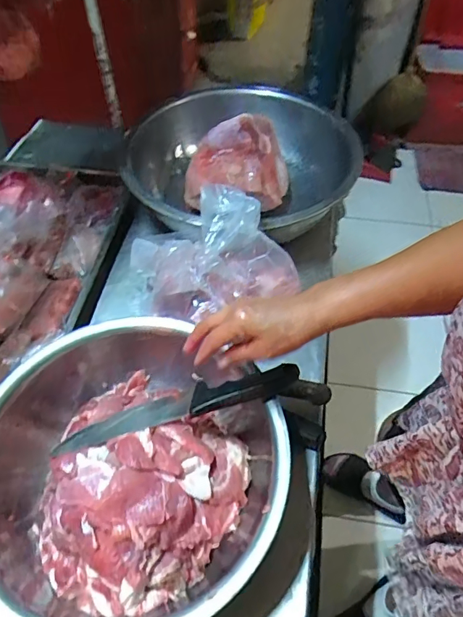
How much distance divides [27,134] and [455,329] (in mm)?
1097

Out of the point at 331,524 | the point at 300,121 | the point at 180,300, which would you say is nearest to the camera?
the point at 180,300

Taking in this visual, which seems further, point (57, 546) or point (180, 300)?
point (180, 300)

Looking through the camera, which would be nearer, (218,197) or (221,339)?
(221,339)

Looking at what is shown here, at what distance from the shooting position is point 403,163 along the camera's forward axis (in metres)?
2.073

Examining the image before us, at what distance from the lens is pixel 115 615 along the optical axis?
50.1 cm

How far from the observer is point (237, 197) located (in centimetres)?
74.2

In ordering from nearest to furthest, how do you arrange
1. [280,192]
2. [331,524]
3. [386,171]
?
1. [280,192]
2. [331,524]
3. [386,171]

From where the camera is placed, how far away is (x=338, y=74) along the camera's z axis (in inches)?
63.17

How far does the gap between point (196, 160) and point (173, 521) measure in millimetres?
622

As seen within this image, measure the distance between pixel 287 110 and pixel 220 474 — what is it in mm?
784

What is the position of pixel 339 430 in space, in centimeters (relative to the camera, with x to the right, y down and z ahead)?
(32.2, 36.5, 140.1)

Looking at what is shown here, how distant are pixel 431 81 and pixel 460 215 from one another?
0.626m

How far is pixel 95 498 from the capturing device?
0.523 m

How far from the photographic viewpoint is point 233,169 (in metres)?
0.860

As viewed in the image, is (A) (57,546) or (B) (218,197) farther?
(B) (218,197)

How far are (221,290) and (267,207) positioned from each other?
27.0 centimetres

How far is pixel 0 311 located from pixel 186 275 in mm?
319

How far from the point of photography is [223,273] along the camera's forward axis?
27.47 inches

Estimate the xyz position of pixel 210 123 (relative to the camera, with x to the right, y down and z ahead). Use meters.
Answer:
(-0.051, -0.443, 1.122)

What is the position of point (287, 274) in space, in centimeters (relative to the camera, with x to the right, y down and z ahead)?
(9.4, -5.6, 77.7)

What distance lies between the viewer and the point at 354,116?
1933 mm

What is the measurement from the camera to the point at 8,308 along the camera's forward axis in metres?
0.751
